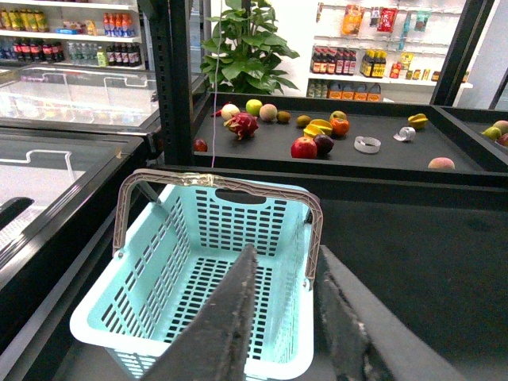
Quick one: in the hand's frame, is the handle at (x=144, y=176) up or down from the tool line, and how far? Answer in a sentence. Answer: The TCP, moving up or down in the tool frame to center on the handle at (x=144, y=176), needs to go 0.132 meters down.
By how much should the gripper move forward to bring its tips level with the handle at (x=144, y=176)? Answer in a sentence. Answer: Depth-wise, along the approach, the handle at (x=144, y=176) lies in front of the fingers by 0.315 meters.
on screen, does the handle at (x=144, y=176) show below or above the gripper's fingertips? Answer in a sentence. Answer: In the photo, the handle at (x=144, y=176) is above the gripper's fingertips.
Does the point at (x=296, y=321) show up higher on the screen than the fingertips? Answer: No.
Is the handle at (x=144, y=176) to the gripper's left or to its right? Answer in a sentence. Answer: In this image, the handle at (x=144, y=176) sits on the gripper's left.
